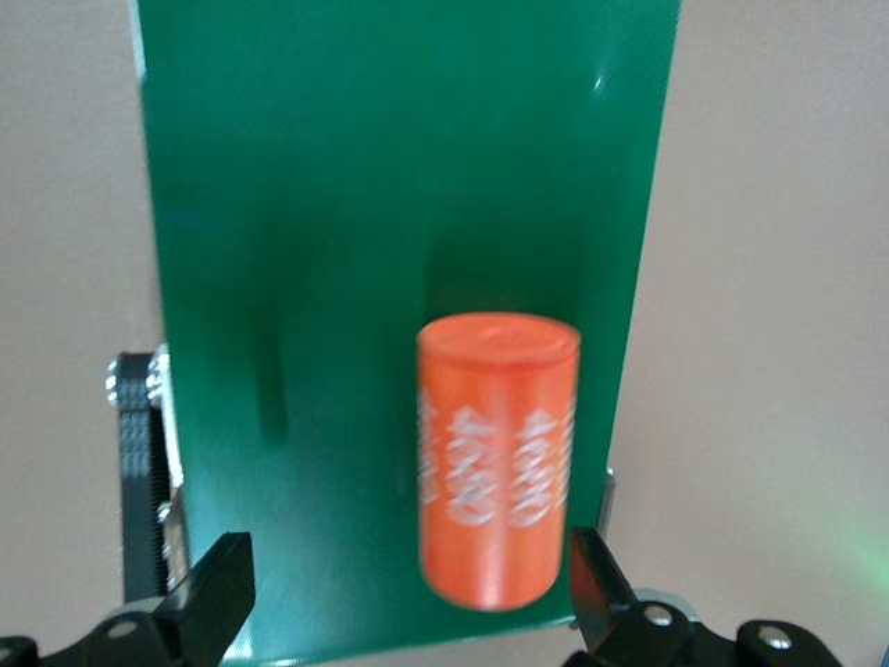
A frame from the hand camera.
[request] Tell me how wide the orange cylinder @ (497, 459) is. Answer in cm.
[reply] 4.5 centimetres wide.
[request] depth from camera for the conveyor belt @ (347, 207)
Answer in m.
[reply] Approximately 0.155 metres.
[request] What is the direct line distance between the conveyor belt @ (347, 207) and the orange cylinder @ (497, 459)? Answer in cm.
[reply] Looks like 8.3 centimetres.
